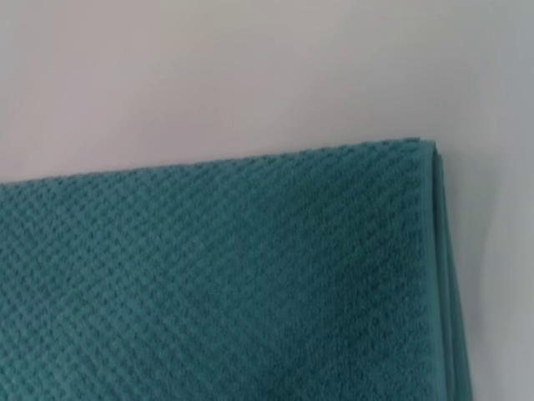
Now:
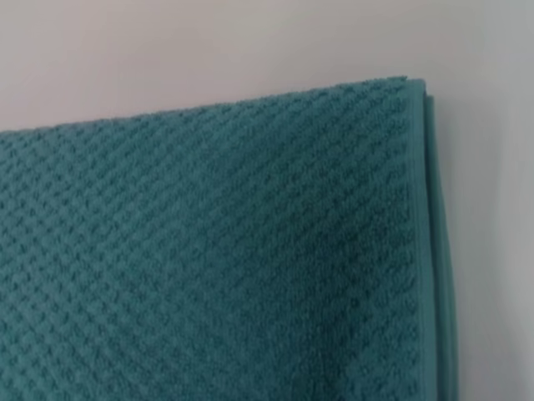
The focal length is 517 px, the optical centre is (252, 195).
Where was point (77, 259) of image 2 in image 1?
[153, 280]
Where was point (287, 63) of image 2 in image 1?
[323, 125]
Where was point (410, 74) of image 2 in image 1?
[422, 135]
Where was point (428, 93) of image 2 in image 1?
[437, 152]
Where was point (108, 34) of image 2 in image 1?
[178, 98]
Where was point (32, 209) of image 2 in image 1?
[117, 239]
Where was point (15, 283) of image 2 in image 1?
[105, 299]
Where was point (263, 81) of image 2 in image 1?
[302, 140]
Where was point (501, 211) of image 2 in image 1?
[497, 256]
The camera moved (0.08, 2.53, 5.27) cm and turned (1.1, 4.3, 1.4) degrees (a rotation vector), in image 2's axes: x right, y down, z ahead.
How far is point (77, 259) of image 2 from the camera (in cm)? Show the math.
Same point in image 1: (153, 280)
Lens distortion: small
With the camera's turn undone = (153, 280) rotated by (-1.1, -4.3, -1.4) degrees = (114, 295)
Disparity in x = 114 − 77 = 37 px
Pixels from centre = 114 − 252 = -138 px
Depth = (focal length × move right − pixels from centre × move ahead) ÷ disparity = (517 × 0.08 − (-138) × 5.27) ÷ 37 = (41.36 − (-727.26)) ÷ 37 = 768.62 ÷ 37 = 20.8 cm
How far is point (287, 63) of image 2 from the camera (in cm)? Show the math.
Same point in image 1: (323, 125)
Lens distortion: small
With the camera's turn undone = (323, 125) rotated by (-1.1, -4.3, -1.4) degrees = (282, 134)
Disparity in y = 134 − 63 = 71 px
Pixels from centre = 134 − 195 = -61 px
Depth = (focal length × move down − pixels from centre × move ahead) ÷ disparity = (517 × 2.53 − (-61) × 5.27) ÷ 71 = (1308.01 − (-321.47)) ÷ 71 = 1629.48 ÷ 71 = 23.0 cm
